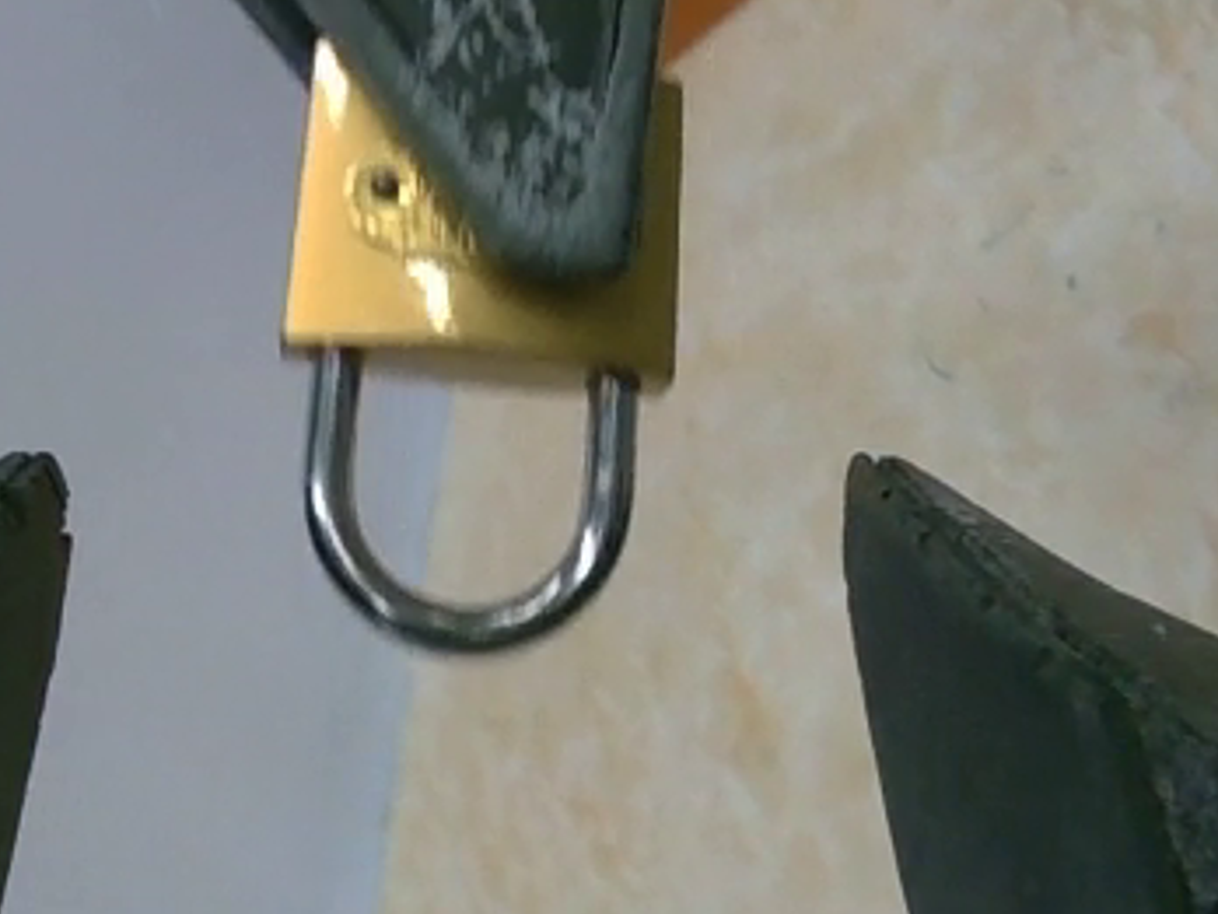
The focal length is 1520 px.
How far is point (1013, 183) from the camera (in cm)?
54.2
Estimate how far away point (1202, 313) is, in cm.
45.9
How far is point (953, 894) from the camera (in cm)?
11.5
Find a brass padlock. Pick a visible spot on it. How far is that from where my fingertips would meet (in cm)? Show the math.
Where the fingertips would meet: at (451, 502), depth ≈ 14.9 cm
Brass padlock: at (400, 302), depth ≈ 13.6 cm
Ahead = object depth - fingertip depth = 13.6 - 14.9 = -1.3 cm
Right of the fingertips ≈ -0.5 cm
Down from the fingertips ≈ -1.9 cm
Distance = √(ahead² + right² + down²) = √((-1.3)² + (-0.5)² + (-1.9)²) = 2.4 cm
